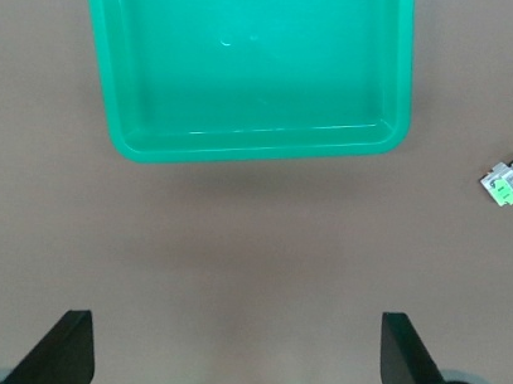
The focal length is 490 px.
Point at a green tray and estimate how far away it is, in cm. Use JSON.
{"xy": [253, 20], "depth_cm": 53.0}
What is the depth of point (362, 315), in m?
0.64
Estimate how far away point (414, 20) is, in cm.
52.9
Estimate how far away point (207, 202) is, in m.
0.60
